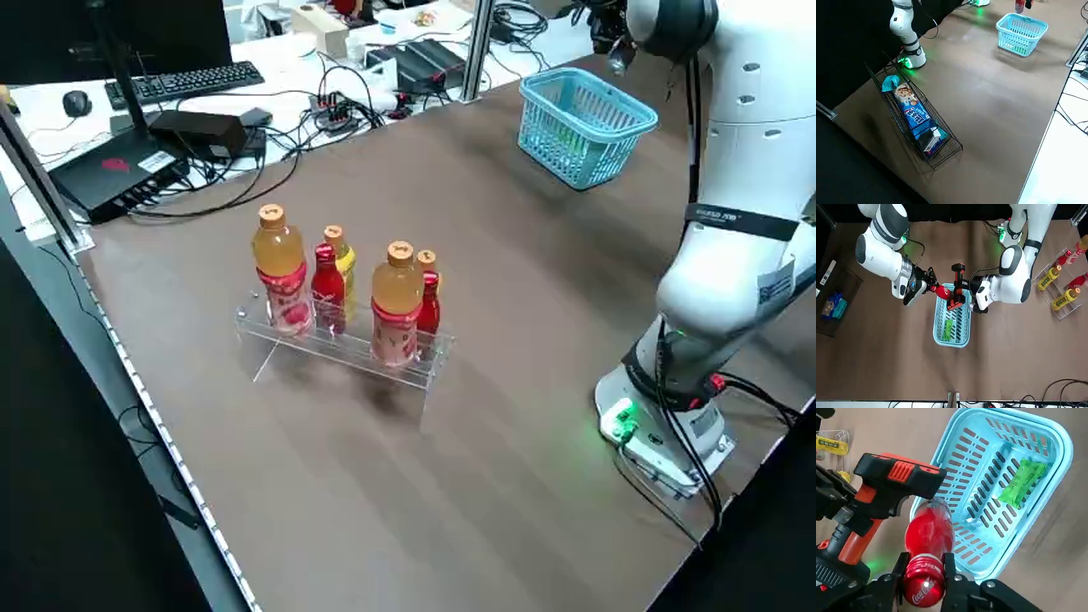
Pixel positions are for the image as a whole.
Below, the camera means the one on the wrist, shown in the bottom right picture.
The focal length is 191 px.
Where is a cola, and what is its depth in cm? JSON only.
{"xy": [929, 531], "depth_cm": 16.6}
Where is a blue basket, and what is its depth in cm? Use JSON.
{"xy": [1055, 431], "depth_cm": 28.5}
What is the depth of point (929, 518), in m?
0.183
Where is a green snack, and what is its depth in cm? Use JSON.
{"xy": [1021, 481], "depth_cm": 44.0}
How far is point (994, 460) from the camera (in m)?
0.516
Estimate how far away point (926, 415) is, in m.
0.661
